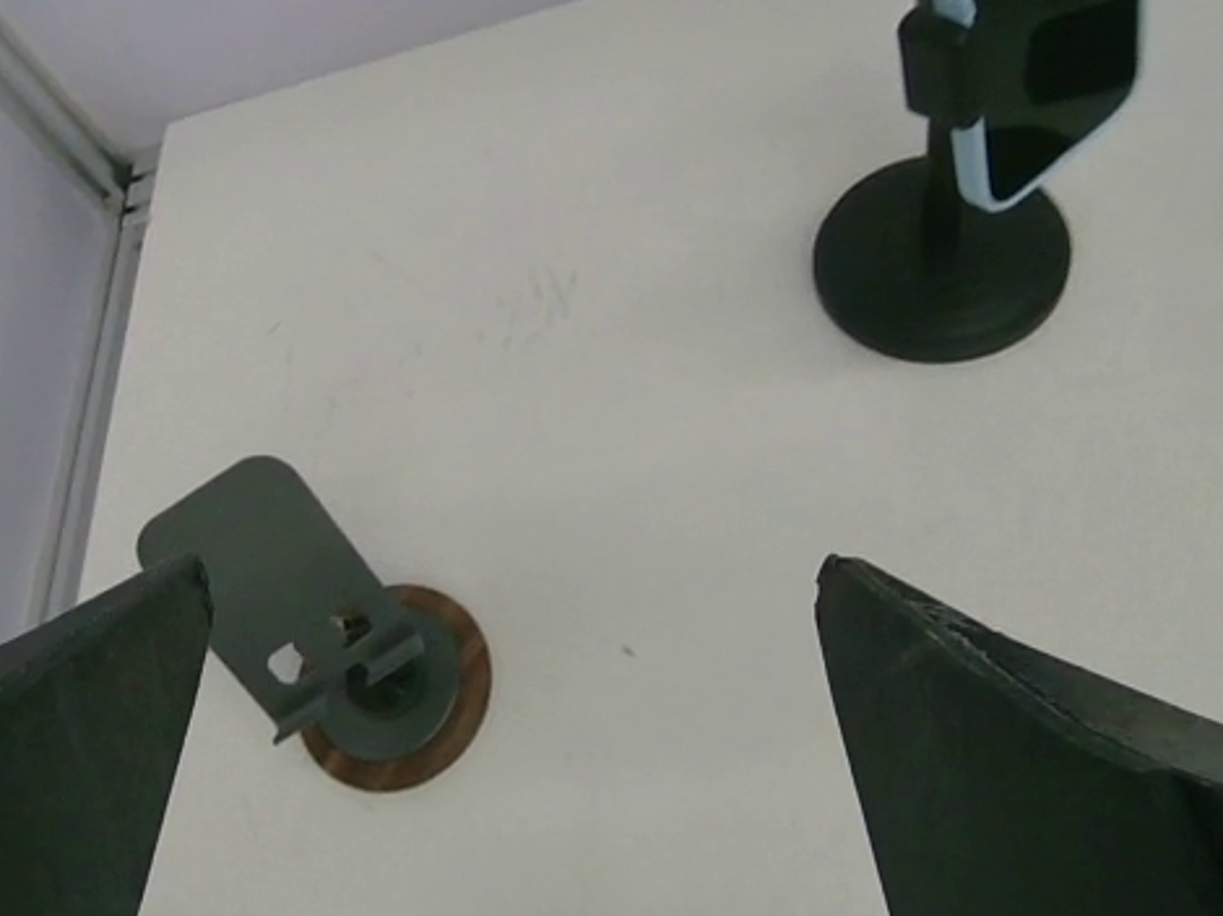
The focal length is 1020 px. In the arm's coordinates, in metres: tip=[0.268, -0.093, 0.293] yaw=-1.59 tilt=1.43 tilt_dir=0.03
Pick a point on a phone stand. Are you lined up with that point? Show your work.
Phone stand: at (930, 277)
Where the gripper would land, going straight down: (768, 872)
Error right in the image ~ 0.103 m
Error up in the image ~ 0.243 m
Image right, in the arm's axes = (cos(yaw), sin(yaw)) = (cos(-1.59), sin(-1.59)) = (-0.019, -1.000)
Image up, in the arm's axes = (-sin(yaw), cos(yaw)) = (1.000, -0.019)
Move = error right * image right + error up * image up = 0.103 * (-0.019, -1.000) + 0.243 * (1.000, -0.019) = (0.241, -0.108) m
New position = tip + move = (0.268, -0.093) + (0.241, -0.108) = (0.509, -0.201) m
Distance to move = sqrt(0.241**2 + (-0.108)**2) = 0.264 m
Lined up (within 0.02 m)? 0.264 >= 0.02, so no
